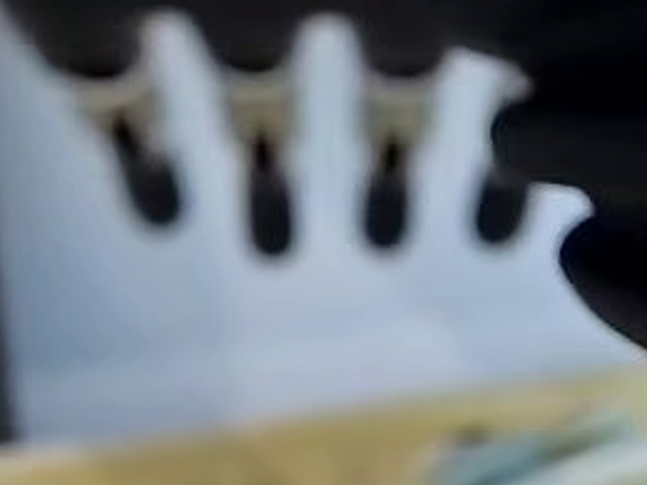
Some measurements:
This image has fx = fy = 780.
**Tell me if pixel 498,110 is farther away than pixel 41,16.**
No.

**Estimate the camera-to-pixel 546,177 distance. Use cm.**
7.6 centimeters.

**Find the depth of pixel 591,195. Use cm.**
7.5 centimeters.

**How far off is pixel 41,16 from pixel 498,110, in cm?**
6.5 centimeters.

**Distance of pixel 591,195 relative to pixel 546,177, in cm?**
0.5 centimeters.

